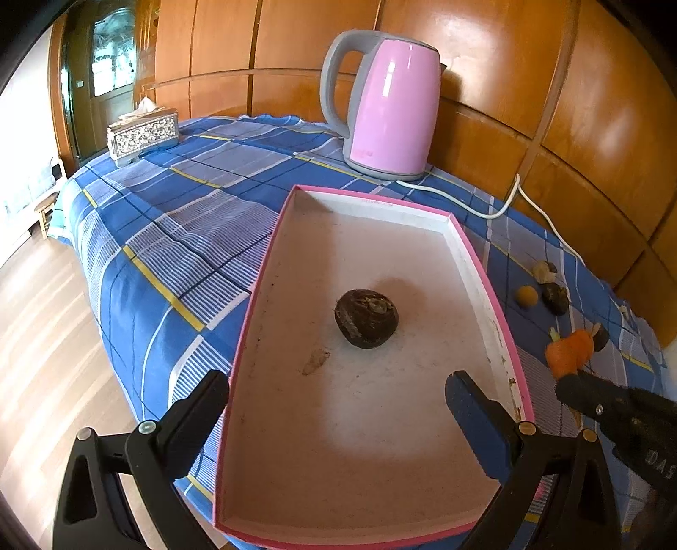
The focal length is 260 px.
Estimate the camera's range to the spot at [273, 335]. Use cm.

Close to 17.4 cm.

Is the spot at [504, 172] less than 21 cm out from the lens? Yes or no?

No

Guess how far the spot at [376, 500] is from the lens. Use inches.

4.4 in from the camera.

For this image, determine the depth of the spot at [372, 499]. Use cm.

11.1 cm from the camera.

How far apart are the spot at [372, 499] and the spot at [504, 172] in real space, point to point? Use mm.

My estimate is 579 mm.

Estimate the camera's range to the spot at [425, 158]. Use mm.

The depth is 377 mm.

